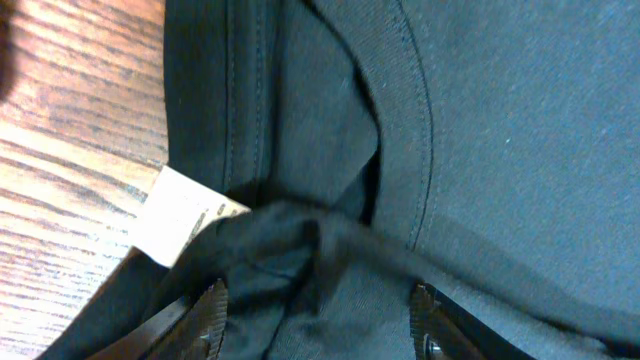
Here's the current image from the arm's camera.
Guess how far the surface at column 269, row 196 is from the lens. The depth is 10.7 centimeters.
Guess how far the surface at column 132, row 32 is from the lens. The depth is 9.0 centimeters.
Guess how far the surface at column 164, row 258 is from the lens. The depth is 10.7 centimeters.
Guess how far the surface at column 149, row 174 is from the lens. The depth is 10.2 centimeters.
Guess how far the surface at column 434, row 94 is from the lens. The depth is 10.9 centimeters.
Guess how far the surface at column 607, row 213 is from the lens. The depth is 13.8 centimeters.
